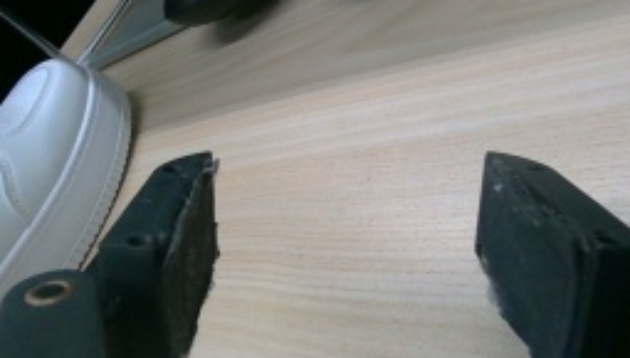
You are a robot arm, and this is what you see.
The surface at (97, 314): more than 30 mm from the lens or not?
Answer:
Yes
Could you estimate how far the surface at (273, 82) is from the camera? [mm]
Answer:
242 mm
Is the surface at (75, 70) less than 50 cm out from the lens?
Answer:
Yes
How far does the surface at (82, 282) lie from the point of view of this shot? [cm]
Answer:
6.8 cm
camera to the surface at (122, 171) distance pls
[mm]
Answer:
289 mm
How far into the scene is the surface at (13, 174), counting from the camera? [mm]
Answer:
251 mm
